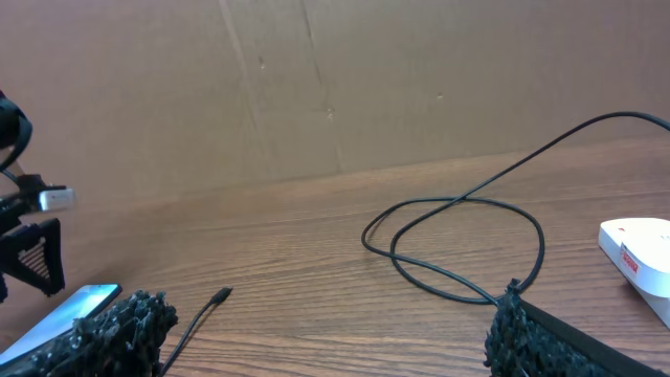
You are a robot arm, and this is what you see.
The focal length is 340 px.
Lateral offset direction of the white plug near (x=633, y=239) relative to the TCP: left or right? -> right
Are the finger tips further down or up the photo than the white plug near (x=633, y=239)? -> down
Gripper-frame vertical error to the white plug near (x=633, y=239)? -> down 8.4 centimeters
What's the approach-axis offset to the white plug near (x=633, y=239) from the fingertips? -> 16.6 centimeters
